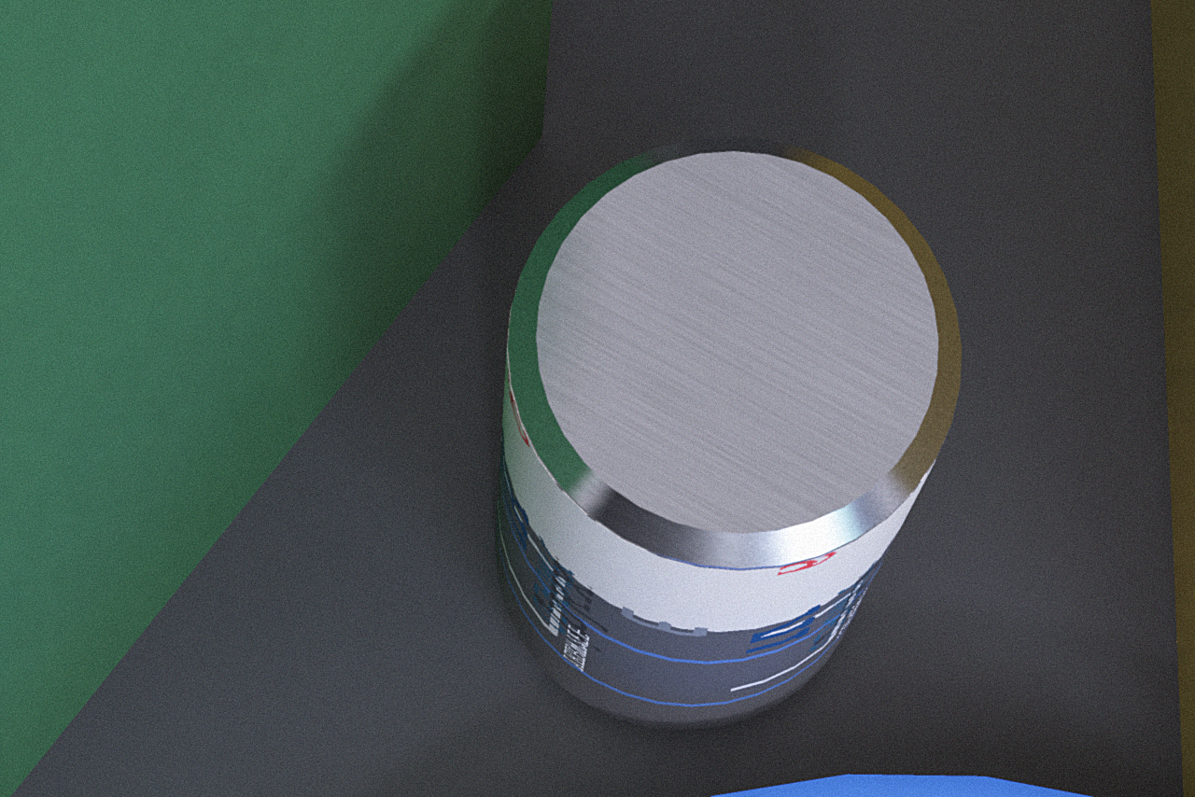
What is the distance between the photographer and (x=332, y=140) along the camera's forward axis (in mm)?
469

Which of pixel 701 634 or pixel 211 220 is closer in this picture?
pixel 211 220

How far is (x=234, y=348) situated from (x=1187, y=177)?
18.3 cm

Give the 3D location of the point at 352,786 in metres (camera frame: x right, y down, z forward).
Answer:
(-0.043, 0.068, 0.551)

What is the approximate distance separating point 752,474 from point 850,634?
12.6 centimetres

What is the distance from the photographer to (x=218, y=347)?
0.485m

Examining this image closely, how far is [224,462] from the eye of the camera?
533 mm

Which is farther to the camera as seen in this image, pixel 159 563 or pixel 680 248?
pixel 159 563

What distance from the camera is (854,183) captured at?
18.12 inches

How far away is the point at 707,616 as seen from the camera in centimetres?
47.2

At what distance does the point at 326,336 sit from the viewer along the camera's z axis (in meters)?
0.540

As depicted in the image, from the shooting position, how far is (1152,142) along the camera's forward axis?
1.953 feet

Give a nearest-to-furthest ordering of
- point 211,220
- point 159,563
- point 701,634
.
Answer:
point 211,220 < point 701,634 < point 159,563

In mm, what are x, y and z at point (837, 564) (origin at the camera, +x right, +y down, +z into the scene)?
(35, 24, 457)

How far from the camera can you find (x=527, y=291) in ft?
1.487

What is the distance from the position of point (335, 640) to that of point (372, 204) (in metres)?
0.088

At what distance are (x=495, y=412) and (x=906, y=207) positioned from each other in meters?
0.087

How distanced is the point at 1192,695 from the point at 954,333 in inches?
4.99

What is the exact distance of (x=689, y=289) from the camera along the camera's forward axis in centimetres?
45.2

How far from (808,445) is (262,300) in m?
0.096

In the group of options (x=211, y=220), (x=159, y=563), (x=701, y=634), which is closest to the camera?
(x=211, y=220)

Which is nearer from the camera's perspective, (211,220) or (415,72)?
(211,220)

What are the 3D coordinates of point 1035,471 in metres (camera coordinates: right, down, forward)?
(0.080, 0.013, 0.574)
